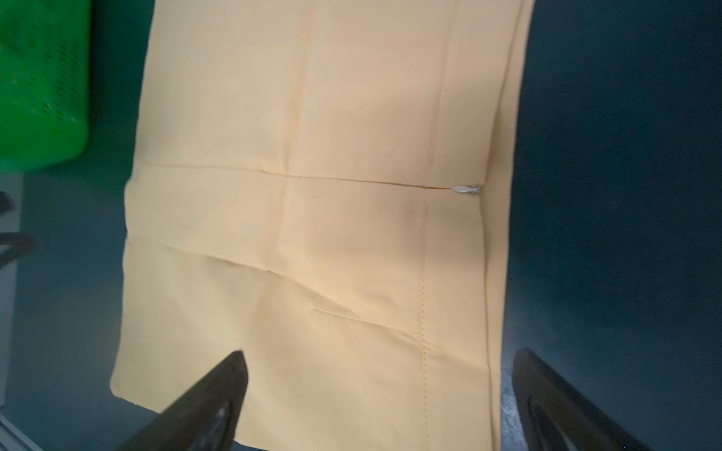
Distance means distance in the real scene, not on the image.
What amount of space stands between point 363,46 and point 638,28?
16.0cm

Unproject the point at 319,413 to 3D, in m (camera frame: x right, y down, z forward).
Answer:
(-0.029, 0.128, 0.203)

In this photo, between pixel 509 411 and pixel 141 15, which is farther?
pixel 141 15

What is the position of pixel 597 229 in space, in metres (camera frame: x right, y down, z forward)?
(0.126, 0.002, 0.134)

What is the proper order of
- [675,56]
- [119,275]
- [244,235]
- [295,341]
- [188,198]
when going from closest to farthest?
[675,56] → [295,341] → [244,235] → [188,198] → [119,275]

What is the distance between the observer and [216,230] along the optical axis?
25.2cm

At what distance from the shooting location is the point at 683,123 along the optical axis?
11.9 centimetres

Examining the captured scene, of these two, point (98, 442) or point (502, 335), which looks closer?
point (502, 335)

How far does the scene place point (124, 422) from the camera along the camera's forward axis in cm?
32.9

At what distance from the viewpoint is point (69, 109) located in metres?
0.360

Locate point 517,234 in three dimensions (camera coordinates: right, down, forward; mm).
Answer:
(92, 5, 152)

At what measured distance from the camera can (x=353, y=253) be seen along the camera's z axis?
19.2 cm

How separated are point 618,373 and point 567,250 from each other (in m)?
0.061

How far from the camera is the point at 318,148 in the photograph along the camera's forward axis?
0.206m

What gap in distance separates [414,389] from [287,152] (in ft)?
0.609

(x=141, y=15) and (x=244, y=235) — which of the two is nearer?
(x=244, y=235)

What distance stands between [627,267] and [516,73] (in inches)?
4.58

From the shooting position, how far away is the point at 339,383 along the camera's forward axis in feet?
0.642

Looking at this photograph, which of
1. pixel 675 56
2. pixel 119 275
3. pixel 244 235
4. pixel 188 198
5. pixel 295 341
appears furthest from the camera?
pixel 119 275

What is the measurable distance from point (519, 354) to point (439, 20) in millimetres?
185

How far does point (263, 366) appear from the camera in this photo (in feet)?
0.750

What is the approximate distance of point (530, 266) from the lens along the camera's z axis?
0.149 meters

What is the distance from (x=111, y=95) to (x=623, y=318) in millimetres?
574
